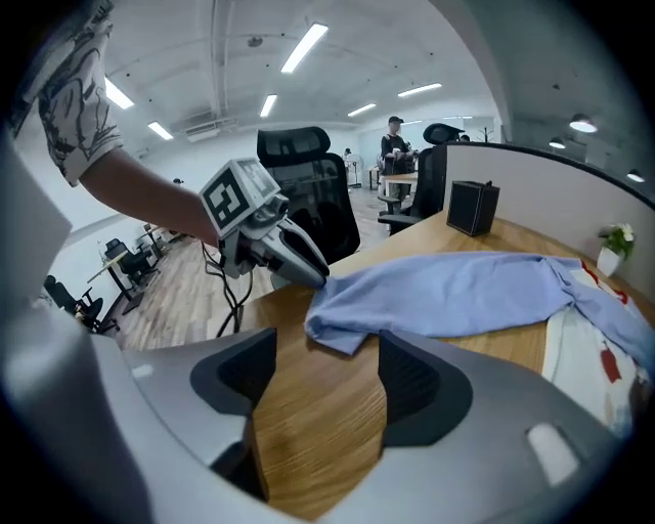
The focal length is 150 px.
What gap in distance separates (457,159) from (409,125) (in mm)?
5125

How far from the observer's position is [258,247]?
0.177 m

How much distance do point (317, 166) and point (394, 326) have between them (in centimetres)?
73.6

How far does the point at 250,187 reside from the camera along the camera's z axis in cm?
14.3

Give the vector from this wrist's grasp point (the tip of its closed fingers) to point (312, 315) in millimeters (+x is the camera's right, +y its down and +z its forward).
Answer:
(-9, 11, 53)

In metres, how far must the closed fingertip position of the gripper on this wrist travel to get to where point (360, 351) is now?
0.059

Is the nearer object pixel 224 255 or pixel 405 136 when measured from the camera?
pixel 224 255

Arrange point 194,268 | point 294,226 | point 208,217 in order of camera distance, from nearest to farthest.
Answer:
1. point 208,217
2. point 294,226
3. point 194,268

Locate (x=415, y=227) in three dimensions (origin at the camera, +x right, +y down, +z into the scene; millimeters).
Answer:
(222, -73, 362)

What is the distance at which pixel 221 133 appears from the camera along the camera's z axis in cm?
300.1

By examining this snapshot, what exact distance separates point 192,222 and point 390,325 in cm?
27.0

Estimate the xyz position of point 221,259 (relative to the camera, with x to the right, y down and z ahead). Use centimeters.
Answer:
(-14.6, 0.5, 18.8)

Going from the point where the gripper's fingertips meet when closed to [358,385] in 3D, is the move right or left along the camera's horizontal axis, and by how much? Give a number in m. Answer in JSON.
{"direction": "right", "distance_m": 0.032}

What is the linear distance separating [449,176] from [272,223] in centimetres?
65.1

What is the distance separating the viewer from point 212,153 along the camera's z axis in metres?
3.051

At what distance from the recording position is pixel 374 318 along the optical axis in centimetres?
15.7

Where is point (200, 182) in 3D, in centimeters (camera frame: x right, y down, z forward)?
(-329.1, -189.3, 309.5)

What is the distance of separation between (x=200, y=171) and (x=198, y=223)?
4730 millimetres

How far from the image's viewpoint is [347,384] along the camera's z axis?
0.352 feet

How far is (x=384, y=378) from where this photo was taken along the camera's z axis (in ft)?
0.236

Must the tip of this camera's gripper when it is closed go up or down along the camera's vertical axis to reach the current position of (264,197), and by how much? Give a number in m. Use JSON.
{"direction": "up", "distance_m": 0.120}

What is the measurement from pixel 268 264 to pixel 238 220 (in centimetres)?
6.5

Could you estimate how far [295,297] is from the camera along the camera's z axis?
206mm

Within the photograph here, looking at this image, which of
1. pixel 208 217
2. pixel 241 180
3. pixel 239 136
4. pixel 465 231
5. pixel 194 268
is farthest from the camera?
pixel 239 136

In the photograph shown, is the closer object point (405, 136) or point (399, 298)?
point (399, 298)

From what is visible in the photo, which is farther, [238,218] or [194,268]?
[194,268]

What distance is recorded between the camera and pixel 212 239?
18.7 centimetres
